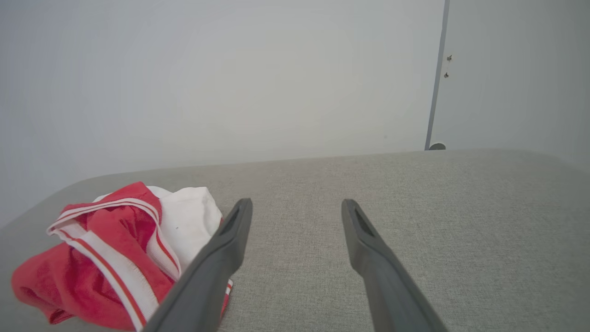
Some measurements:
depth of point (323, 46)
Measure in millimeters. 505 millimetres
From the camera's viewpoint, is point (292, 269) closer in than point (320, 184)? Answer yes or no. yes
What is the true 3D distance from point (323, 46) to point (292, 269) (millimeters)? 468 millimetres
